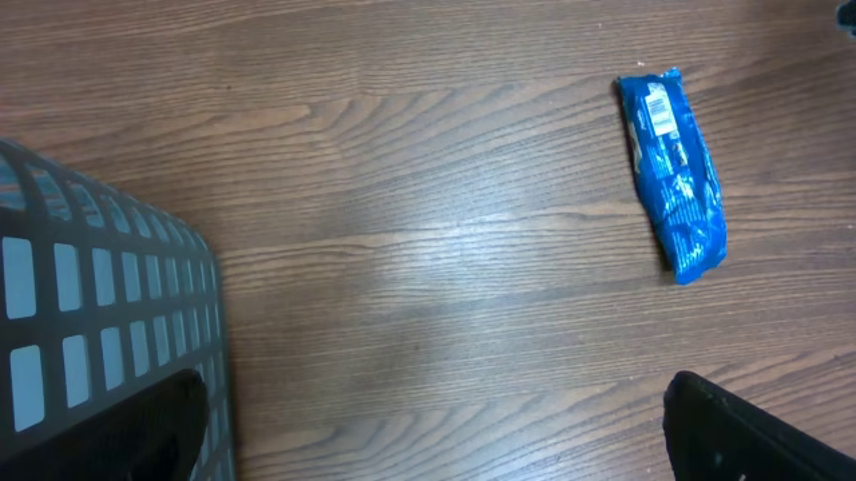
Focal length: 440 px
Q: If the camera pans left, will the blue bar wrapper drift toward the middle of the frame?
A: no
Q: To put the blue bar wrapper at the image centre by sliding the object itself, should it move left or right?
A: left
